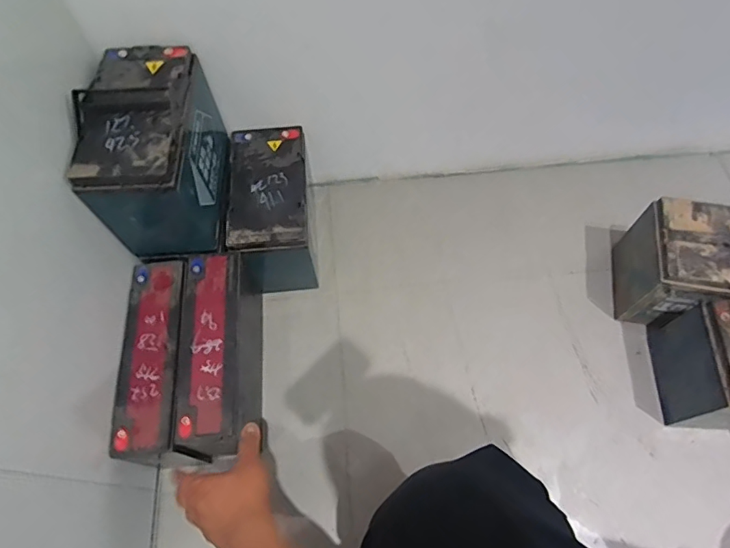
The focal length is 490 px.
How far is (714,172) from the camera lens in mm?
1030

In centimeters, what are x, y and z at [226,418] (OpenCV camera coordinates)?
(-17.5, 18.3, 62.4)

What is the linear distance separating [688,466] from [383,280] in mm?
580

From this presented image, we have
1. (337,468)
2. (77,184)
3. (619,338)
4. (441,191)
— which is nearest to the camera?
(77,184)

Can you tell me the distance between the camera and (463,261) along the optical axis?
36.19 inches

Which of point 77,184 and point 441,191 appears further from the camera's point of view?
point 441,191

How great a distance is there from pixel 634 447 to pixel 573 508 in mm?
146

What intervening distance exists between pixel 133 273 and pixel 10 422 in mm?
240

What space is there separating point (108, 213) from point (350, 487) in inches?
20.51

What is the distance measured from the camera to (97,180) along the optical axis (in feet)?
1.867

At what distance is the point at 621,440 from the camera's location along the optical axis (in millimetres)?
780

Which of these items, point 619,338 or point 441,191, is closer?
point 619,338

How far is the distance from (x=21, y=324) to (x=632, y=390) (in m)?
0.895

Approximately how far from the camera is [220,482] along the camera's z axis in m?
0.537

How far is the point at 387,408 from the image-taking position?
789 mm

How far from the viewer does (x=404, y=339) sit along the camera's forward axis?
2.749 feet

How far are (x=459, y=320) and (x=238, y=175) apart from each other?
0.449m

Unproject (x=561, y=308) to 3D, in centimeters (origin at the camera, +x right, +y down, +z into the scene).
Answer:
(35.3, 6.2, 86.7)

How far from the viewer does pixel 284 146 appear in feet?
2.684

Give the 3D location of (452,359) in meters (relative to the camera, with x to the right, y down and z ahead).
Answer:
(0.150, 0.146, 0.834)

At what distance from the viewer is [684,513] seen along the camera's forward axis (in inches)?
28.98

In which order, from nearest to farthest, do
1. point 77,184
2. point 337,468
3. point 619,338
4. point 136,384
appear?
point 77,184 < point 136,384 < point 337,468 < point 619,338
